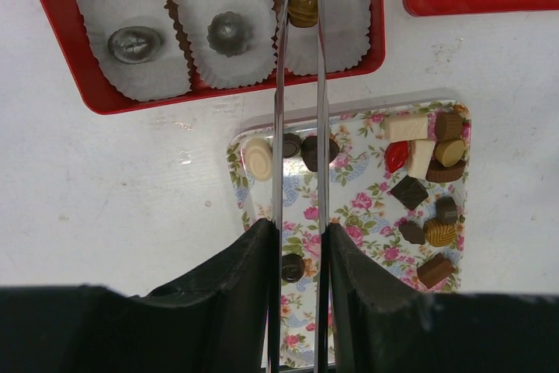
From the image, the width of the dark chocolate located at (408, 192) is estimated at 2.8 centimeters.
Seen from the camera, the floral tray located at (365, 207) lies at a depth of 33.1 centimeters.
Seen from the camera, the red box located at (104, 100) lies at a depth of 23.0 centimeters.
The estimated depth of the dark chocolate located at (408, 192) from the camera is 30.9 centimeters.
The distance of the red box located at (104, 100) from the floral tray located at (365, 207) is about 23.4 centimeters.
